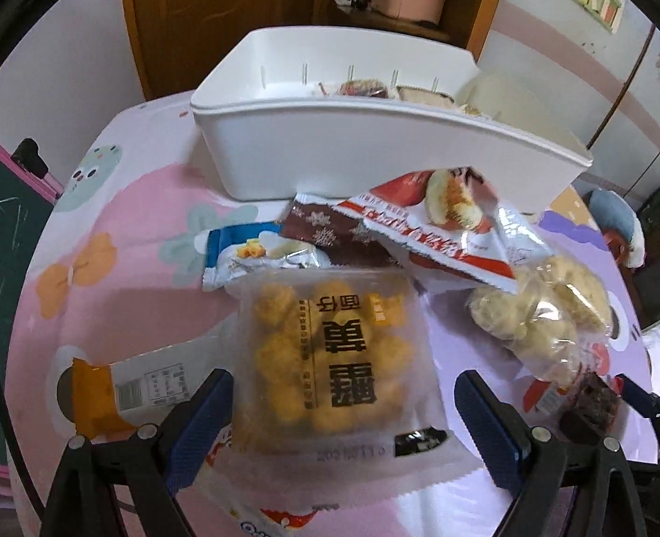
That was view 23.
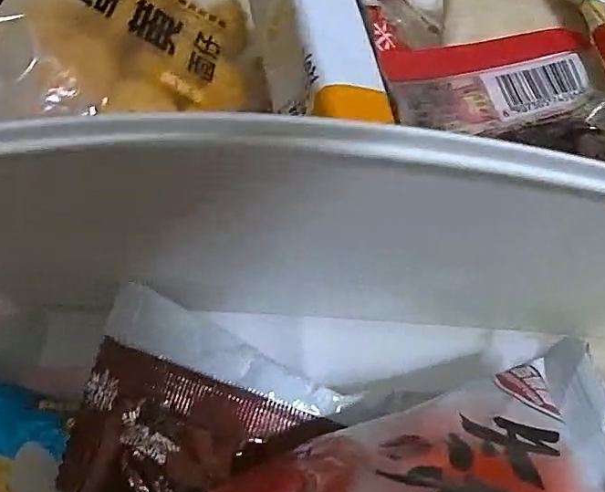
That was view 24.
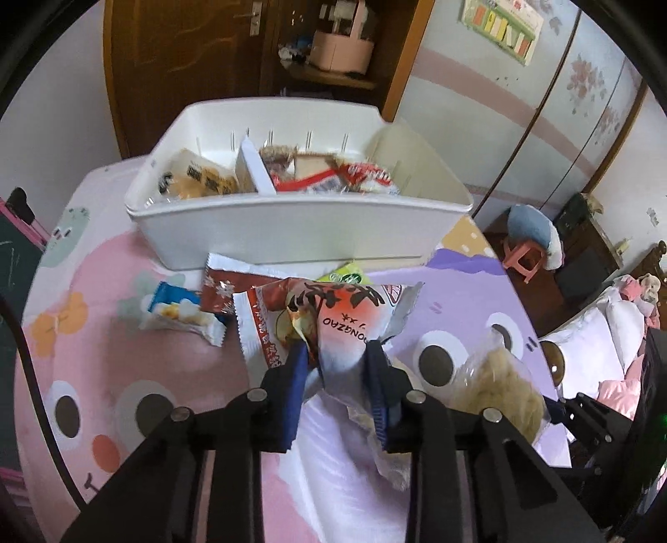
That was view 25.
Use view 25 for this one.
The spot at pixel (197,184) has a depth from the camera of 199 mm.
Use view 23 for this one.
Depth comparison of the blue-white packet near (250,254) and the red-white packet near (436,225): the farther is the blue-white packet.
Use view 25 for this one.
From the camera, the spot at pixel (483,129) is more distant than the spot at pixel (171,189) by 626 mm.
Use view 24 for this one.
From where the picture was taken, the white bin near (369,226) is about 108 mm away.
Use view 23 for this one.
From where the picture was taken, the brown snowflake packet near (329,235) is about 167 mm away.
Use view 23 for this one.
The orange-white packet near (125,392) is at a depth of 115 mm.
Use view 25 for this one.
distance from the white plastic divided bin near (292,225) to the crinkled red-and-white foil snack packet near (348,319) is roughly 108 mm
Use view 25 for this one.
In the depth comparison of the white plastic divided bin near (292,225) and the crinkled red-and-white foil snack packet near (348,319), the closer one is the crinkled red-and-white foil snack packet.
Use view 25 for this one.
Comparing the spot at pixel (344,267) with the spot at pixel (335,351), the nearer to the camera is the spot at pixel (335,351).
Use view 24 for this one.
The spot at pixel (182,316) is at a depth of 137 mm.
